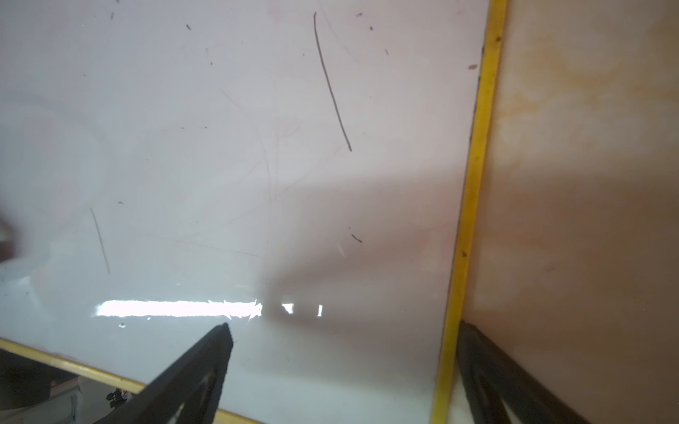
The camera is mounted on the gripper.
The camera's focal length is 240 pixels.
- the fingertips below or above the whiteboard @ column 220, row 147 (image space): below
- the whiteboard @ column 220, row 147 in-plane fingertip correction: 6.0 cm to the left, 6.0 cm up
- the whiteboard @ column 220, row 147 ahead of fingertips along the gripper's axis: 5.5 cm
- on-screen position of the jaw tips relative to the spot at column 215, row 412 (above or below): above
